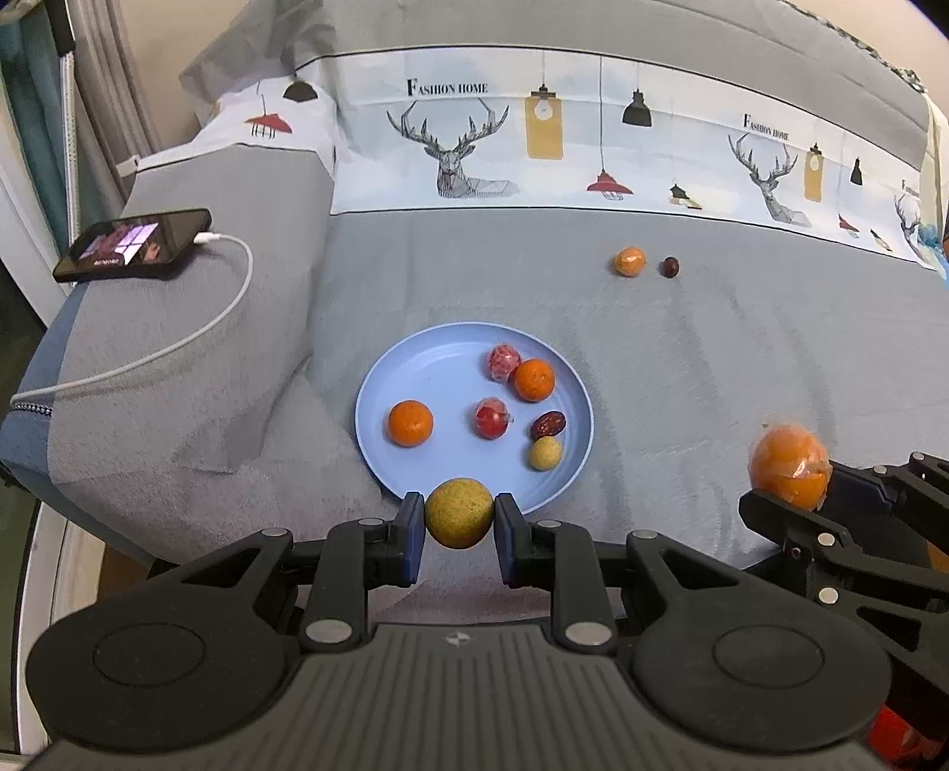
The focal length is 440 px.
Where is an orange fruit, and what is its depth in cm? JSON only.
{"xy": [410, 419], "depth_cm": 34.8}
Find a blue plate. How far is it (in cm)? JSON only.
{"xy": [439, 368], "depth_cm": 40.9}
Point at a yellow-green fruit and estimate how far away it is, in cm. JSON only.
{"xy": [459, 507], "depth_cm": 13.3}
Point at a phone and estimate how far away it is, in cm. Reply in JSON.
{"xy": [149, 245], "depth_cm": 27.2}
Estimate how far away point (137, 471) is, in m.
0.198
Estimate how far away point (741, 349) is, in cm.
43.8
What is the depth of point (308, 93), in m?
0.530
